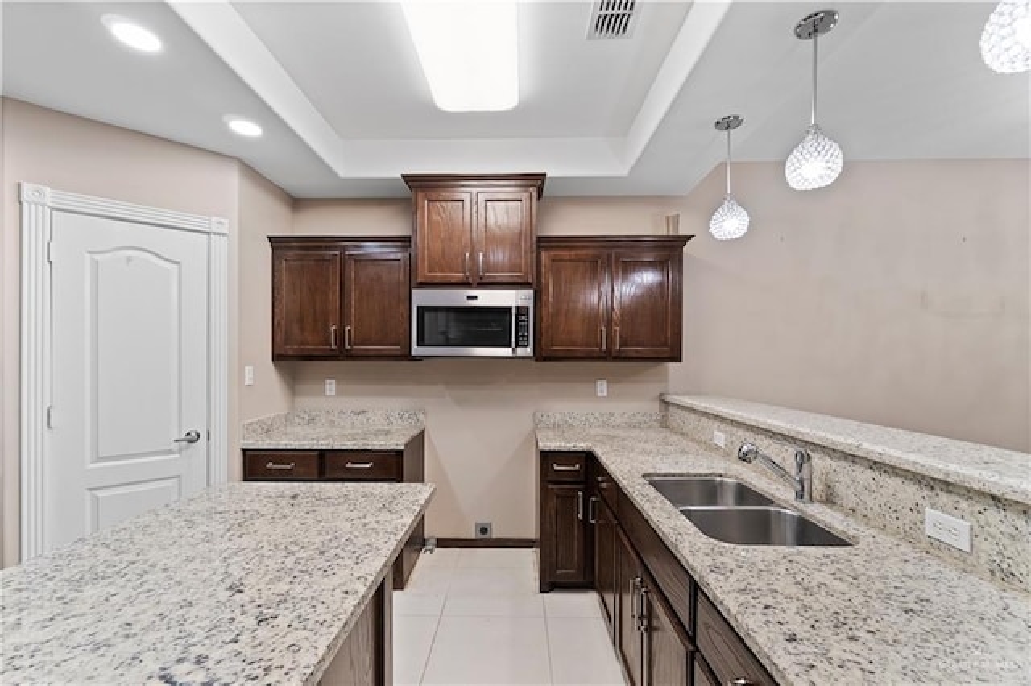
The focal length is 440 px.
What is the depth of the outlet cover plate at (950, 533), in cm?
111.3
